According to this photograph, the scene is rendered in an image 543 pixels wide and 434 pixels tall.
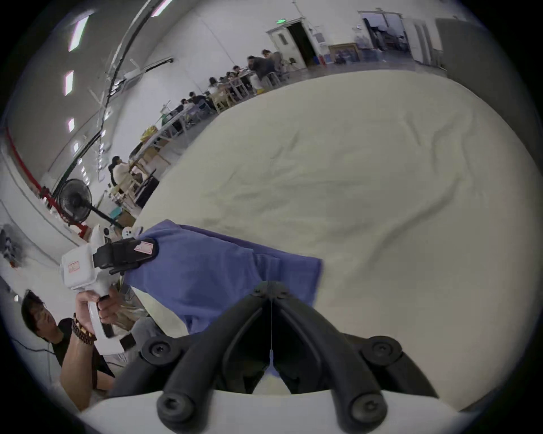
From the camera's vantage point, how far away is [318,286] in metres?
0.191

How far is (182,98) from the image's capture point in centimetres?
639.0

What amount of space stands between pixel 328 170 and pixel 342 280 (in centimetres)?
20.6

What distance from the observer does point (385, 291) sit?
14.9 cm

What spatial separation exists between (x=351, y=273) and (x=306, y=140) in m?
0.337

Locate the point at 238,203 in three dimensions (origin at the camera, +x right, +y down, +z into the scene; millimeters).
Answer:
(-72, -30, 353)

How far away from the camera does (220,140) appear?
705 millimetres

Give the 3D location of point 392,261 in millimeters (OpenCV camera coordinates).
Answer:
(154, 56, 163)

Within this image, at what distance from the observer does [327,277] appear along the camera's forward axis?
193 millimetres

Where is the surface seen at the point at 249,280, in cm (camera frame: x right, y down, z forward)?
(-3.0, 8.8, 21.3)

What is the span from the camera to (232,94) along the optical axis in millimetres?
4355

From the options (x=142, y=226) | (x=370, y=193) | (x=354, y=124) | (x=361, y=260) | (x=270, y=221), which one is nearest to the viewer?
(x=361, y=260)

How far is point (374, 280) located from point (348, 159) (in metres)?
0.231

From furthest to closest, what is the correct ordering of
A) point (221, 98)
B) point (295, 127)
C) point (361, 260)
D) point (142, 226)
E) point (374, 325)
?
point (221, 98), point (142, 226), point (295, 127), point (361, 260), point (374, 325)

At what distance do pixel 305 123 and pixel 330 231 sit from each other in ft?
1.242

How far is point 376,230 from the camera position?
0.636 ft

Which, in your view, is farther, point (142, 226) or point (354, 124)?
point (142, 226)

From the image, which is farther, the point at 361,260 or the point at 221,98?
the point at 221,98

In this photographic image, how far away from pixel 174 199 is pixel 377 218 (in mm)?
643

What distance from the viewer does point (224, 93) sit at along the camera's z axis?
13.050 ft

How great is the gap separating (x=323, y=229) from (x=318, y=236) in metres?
0.015

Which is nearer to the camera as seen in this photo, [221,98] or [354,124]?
[354,124]

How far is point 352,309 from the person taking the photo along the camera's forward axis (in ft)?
0.514
